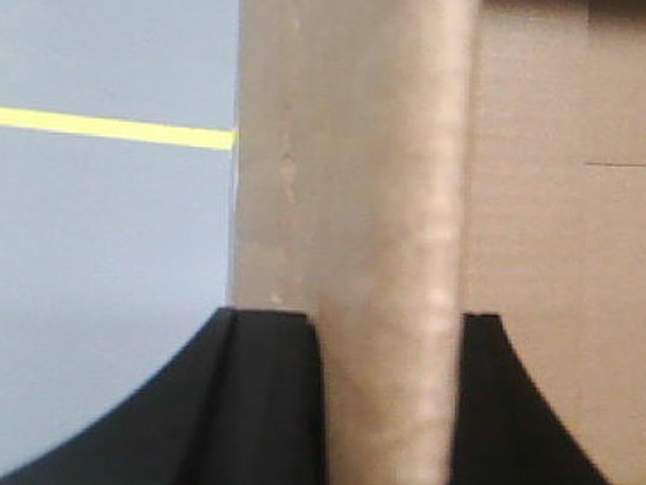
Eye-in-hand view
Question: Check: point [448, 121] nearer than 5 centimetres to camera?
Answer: no

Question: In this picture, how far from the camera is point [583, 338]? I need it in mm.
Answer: around 348 millimetres

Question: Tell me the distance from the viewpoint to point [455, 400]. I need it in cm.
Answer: around 8.8 centimetres

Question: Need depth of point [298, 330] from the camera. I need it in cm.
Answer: around 10.8 centimetres

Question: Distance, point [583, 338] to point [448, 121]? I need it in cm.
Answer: around 28.4 centimetres

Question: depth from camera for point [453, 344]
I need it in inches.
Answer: around 3.3 inches

